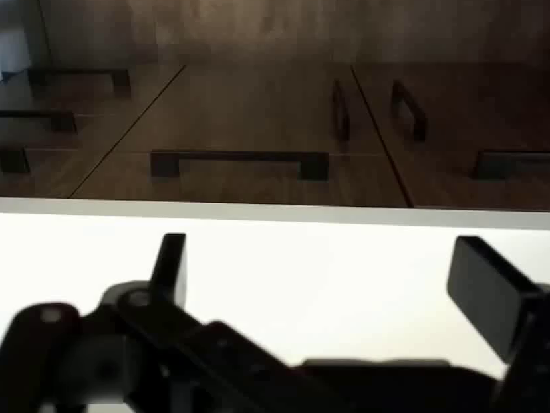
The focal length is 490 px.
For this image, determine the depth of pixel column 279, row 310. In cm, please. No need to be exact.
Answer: 54 cm
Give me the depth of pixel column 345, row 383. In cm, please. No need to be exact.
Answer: 9 cm
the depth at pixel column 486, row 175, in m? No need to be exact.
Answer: 0.59 m
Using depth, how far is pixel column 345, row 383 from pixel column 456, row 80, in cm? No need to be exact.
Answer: 104 cm
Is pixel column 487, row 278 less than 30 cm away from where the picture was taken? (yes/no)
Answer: yes
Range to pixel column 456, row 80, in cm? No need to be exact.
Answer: 103 cm
